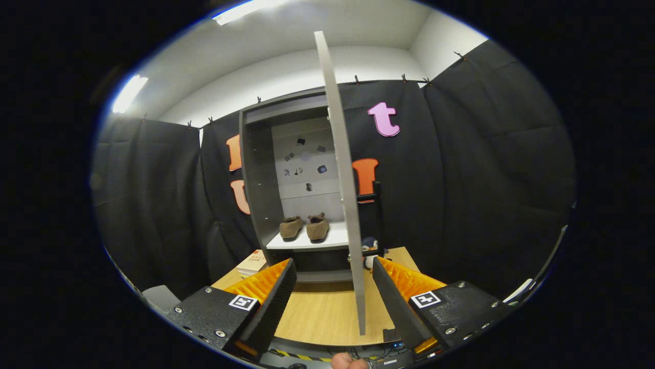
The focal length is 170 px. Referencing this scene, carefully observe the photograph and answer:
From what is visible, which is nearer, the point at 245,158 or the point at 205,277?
the point at 245,158

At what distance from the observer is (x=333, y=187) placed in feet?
2.570

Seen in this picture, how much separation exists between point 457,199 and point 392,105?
2.373ft

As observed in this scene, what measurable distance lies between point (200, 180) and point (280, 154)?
0.777m

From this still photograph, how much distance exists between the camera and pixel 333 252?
0.778m

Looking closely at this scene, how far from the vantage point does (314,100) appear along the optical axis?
0.485 m

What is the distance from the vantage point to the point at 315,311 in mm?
488

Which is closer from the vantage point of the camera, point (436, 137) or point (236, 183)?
point (436, 137)

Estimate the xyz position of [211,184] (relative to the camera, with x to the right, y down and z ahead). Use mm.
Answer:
(-893, -55, 999)

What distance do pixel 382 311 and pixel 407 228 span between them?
0.575 metres

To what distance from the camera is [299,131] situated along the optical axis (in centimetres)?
76.7

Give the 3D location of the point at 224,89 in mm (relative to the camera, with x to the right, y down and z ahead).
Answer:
(-1004, -1077, 1020)

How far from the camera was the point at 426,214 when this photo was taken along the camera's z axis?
849mm

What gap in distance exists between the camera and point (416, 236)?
87.6 centimetres

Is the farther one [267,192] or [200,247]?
[200,247]

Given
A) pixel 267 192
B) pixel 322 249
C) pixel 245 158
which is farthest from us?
pixel 322 249

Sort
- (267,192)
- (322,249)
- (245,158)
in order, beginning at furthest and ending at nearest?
(322,249)
(267,192)
(245,158)

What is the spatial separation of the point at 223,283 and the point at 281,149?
2.983 ft

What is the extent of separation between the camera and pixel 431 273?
34.54 inches

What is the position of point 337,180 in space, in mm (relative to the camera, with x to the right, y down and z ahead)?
(25, -57, 779)

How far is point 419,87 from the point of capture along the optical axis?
2.478 feet

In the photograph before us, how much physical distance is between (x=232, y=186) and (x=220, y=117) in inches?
27.95

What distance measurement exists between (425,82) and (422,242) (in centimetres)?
118.9
